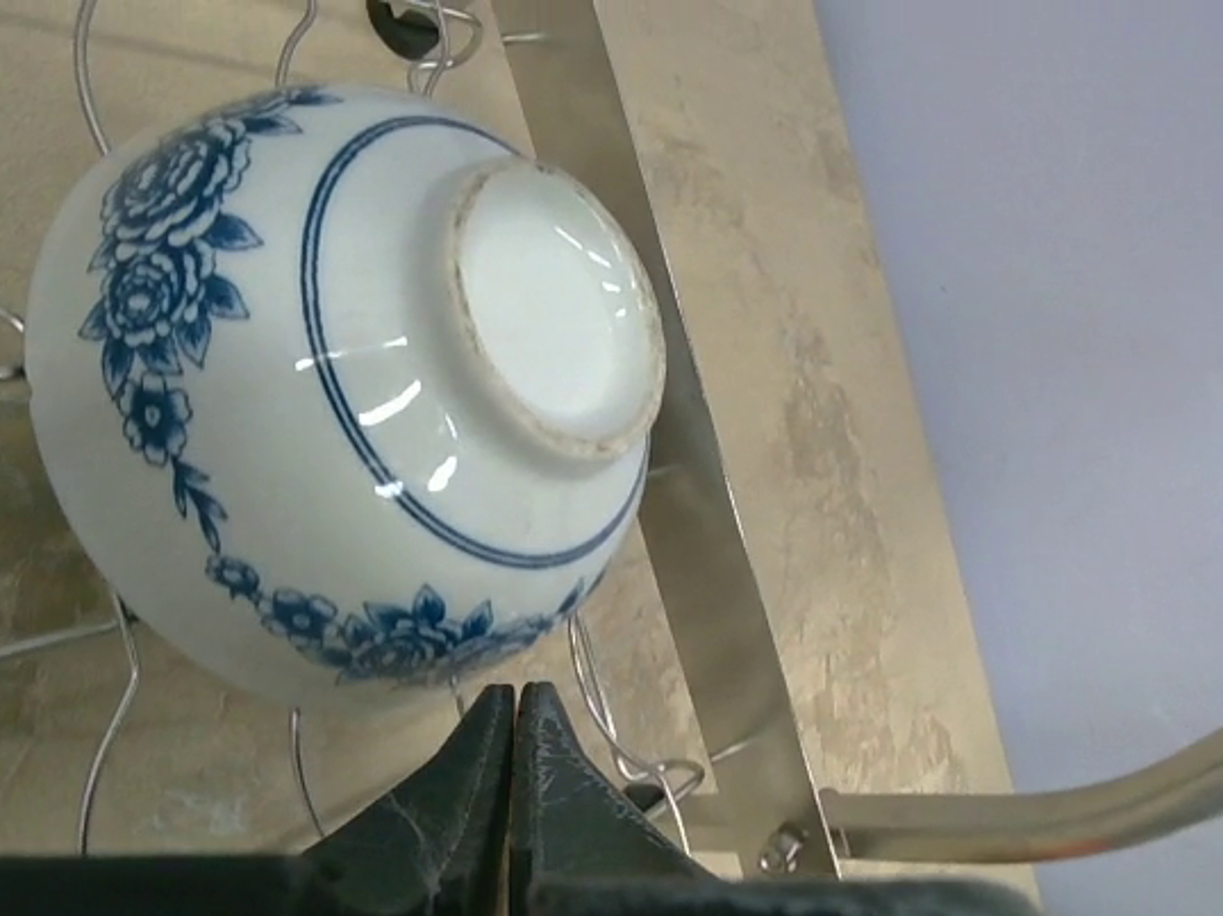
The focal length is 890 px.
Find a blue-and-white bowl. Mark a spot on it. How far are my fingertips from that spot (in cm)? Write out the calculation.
Where the fingertips would meet: at (519, 702), depth ≈ 14.8 cm
Blue-and-white bowl: at (353, 387), depth ≈ 11.8 cm
Forward = object depth − fingertip depth = 11.8 − 14.8 = -3.0 cm
Right of the fingertips ≈ -2.1 cm
Down from the fingertips ≈ -4.7 cm
Straight-line distance = √(forward² + right² + down²) = √((-3.0)² + (-2.1)² + (-4.7)²) = 6.0 cm
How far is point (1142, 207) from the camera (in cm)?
49.4
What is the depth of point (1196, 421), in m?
0.496
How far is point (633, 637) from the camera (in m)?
0.306
